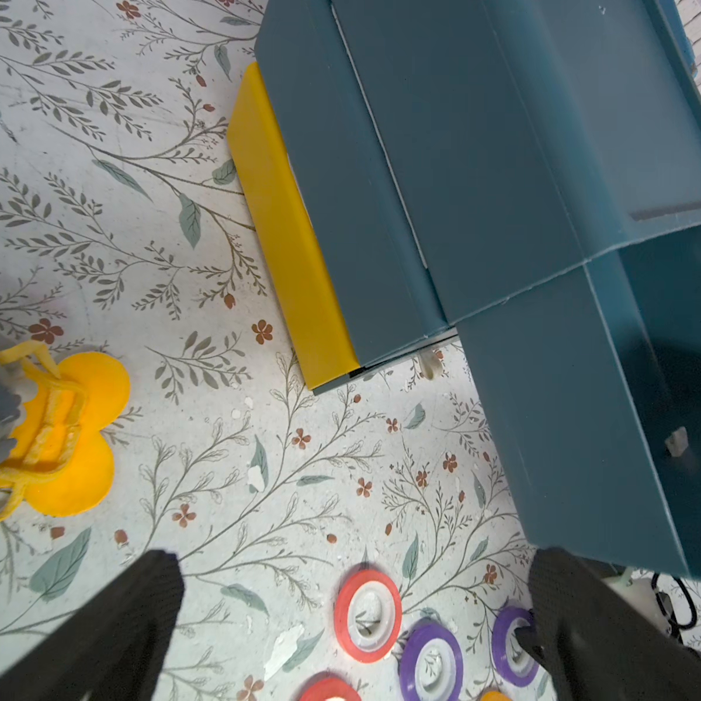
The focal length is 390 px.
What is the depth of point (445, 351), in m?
0.38
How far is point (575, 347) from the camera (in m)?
0.13
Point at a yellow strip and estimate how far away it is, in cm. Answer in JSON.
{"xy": [294, 256], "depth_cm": 26.0}
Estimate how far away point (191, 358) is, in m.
0.26
